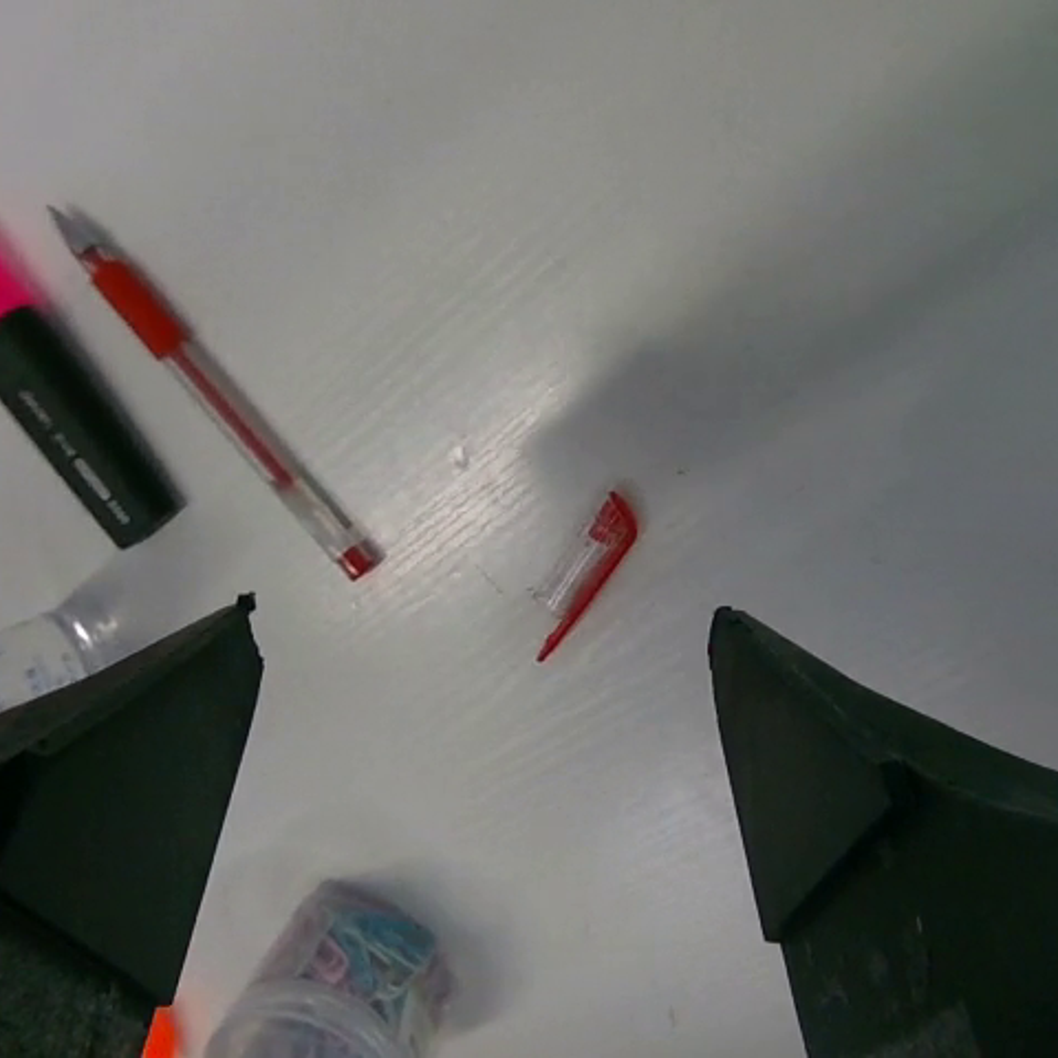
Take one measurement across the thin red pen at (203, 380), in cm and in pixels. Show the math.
True size: about 13.6 cm
Edges: (57, 209), (366, 571)
Apparent size = sqrt((366 - 57)^2 + (571 - 209)^2) = 476 px
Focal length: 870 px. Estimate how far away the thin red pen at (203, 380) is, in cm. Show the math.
Depth = focal length * true size / apparent size = 870 * 13.6 / 476 = 24.9 cm
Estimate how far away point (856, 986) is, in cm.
8.8
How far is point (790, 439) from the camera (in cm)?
20.5
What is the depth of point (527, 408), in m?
0.22
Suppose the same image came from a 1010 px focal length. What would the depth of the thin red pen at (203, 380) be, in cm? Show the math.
Depth = focal length * true size / apparent size = 1010 * 13.6 / 476 = 28.9 cm
